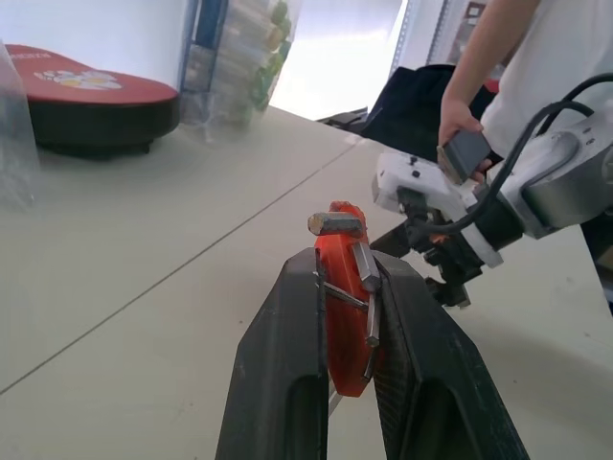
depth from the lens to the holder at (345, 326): 79 mm.
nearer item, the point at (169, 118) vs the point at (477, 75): The point at (169, 118).
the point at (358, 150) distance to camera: 679 mm.
